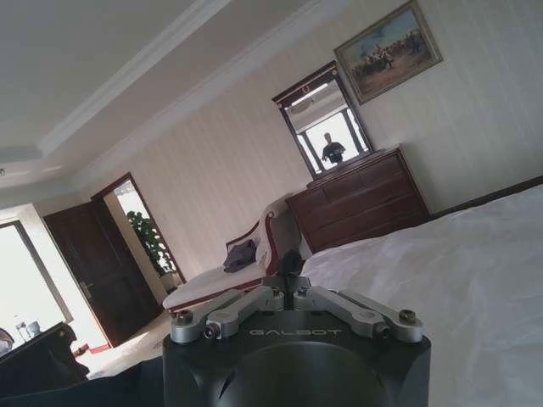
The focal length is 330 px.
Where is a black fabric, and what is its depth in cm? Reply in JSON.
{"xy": [242, 254], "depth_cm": 361.1}
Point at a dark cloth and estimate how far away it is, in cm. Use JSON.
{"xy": [333, 152], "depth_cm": 350.7}
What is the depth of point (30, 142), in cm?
351.8
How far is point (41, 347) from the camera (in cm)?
278.2
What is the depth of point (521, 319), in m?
0.663
